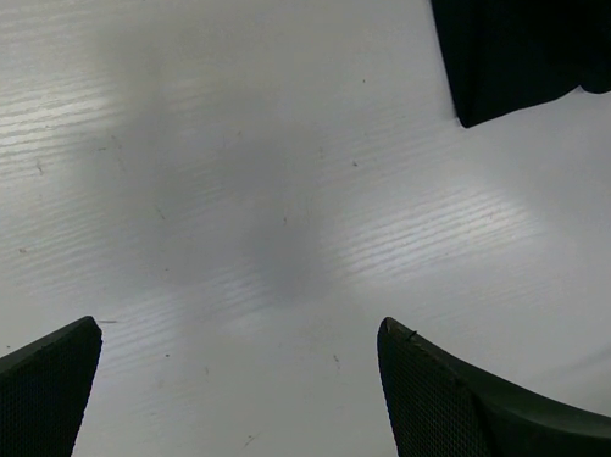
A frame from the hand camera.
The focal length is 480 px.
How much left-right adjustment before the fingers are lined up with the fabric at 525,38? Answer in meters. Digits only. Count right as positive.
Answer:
+0.151
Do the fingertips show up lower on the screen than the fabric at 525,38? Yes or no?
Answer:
yes
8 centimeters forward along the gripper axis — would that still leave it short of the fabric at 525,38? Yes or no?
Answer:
yes
